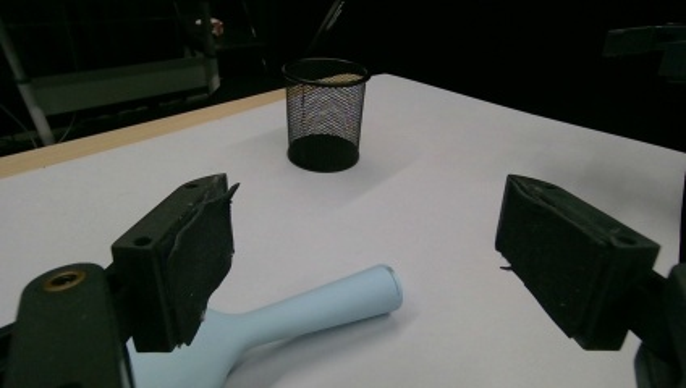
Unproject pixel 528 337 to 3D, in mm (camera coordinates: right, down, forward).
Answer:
(119, 92, 225)

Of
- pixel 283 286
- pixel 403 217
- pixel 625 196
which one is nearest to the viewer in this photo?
pixel 283 286

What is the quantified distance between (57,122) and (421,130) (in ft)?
6.203

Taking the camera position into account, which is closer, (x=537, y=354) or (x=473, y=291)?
(x=537, y=354)

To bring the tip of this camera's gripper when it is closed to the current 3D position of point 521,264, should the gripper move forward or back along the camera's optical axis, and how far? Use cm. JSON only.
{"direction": "back", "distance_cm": 2.0}

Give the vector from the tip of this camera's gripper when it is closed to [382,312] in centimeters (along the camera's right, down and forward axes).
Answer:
(1.5, 7.2, 10.7)

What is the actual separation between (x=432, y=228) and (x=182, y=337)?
10.44 inches

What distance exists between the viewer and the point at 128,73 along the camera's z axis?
4.873 feet

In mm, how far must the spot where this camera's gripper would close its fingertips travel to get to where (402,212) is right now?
223

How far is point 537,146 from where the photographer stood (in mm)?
479

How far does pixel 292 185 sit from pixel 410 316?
179mm

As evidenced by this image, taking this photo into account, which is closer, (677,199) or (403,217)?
(403,217)

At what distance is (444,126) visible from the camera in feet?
1.674

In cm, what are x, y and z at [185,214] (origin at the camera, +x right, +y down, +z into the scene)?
(-3.4, 0.4, 7.5)

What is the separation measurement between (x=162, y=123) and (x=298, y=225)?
323 mm

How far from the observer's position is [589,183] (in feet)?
1.312

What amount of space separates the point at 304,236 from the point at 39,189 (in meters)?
0.248

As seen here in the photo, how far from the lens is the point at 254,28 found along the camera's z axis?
2.083 metres

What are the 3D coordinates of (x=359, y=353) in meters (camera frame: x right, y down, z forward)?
(0.010, 0.094, 0.208)

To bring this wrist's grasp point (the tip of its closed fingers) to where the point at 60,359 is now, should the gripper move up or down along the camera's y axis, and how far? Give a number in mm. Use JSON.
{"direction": "down", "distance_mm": 20}

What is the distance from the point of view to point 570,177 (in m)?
0.412

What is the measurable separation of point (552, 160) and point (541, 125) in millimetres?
129

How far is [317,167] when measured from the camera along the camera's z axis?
0.376m

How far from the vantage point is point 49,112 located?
135.6cm

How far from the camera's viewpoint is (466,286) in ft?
0.845

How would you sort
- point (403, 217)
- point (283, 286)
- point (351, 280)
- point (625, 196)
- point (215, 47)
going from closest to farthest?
point (351, 280) → point (283, 286) → point (403, 217) → point (625, 196) → point (215, 47)

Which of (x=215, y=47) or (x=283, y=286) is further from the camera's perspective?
(x=215, y=47)
